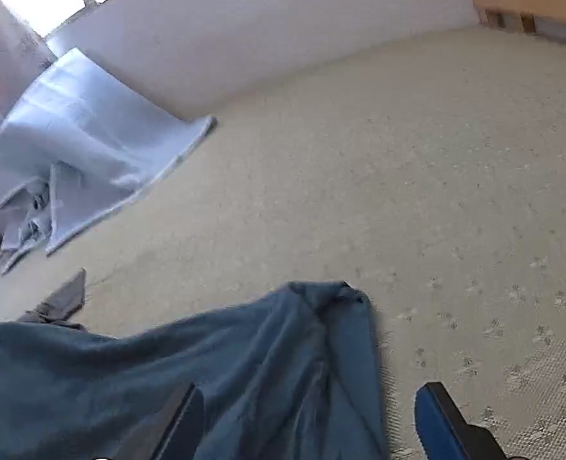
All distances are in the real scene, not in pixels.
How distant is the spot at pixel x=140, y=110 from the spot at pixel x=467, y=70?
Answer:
around 928 mm
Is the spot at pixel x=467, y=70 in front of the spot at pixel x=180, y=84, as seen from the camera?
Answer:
yep
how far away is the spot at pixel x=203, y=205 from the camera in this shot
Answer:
around 665 mm
